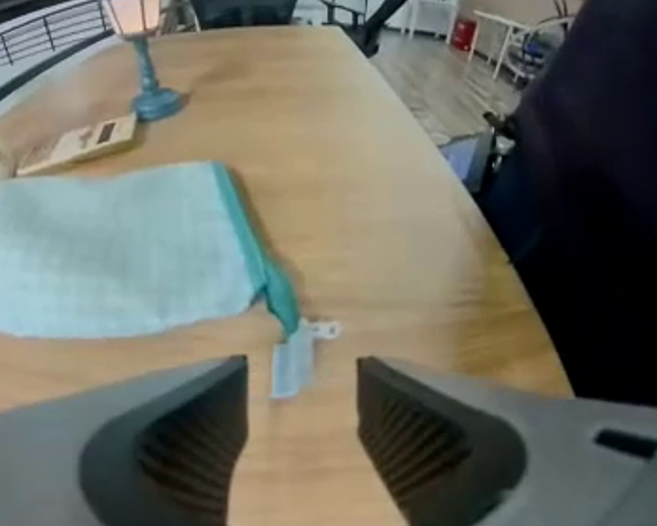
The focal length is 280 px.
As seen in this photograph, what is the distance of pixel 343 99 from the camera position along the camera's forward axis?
0.368m

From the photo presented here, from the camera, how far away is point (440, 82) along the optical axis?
2.360m

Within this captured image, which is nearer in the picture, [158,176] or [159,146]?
[158,176]

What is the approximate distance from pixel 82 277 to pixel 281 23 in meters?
1.368

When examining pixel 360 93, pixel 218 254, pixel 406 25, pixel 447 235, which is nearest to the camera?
pixel 218 254

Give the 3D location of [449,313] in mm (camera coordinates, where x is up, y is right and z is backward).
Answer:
(-35, 81, -188)

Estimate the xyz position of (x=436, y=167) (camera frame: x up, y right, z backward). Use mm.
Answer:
(99, 116, -283)

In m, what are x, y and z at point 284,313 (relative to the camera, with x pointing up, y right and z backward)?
(-0.031, -0.026, -0.173)

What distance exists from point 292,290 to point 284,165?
14.0 cm

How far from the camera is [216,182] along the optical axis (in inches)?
9.03

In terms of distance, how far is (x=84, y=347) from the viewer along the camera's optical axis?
0.474 feet

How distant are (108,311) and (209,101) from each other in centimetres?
32.4

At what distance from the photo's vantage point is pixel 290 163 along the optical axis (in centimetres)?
26.8

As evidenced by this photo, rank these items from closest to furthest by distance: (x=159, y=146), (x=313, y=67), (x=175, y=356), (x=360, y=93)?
1. (x=175, y=356)
2. (x=159, y=146)
3. (x=360, y=93)
4. (x=313, y=67)

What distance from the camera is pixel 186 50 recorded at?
0.531 metres

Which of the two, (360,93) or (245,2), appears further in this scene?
(245,2)

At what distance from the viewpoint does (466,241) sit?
0.744ft

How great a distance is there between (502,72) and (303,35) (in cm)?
362.3

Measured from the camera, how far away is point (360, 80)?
1.390ft

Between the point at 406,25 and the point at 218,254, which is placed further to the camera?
the point at 406,25

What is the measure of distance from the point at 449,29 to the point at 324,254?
17.651ft

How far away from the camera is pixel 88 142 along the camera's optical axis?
239mm

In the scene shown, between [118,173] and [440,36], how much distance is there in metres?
5.496
